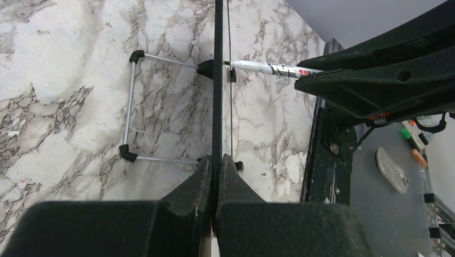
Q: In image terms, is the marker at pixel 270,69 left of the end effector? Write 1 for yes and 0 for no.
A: 0
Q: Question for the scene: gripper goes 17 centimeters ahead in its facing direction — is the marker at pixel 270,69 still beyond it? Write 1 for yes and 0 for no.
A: 0
